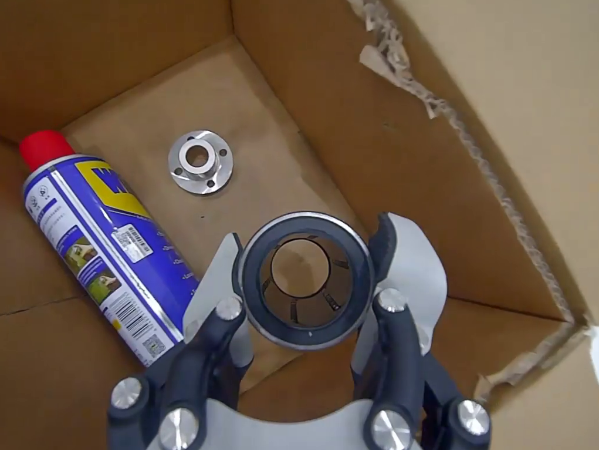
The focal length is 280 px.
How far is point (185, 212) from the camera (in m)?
0.24
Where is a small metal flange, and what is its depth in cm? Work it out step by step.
Position in the image: (199, 166)
Endpoints: (168, 162), (233, 162)
Size in the image = 233 - 168 = 65 px
Real size ~ 5.7 cm
Distance = focal length * real size / size in the image = 280 * 5.7 / 65 = 24.6 cm
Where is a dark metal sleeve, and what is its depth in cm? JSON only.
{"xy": [308, 281], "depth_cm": 25.2}
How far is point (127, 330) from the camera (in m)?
0.18
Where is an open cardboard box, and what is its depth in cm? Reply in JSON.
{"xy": [460, 85], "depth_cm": 10.7}
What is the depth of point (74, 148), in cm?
23.8
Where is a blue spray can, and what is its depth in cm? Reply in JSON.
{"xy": [100, 244], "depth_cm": 17.6}
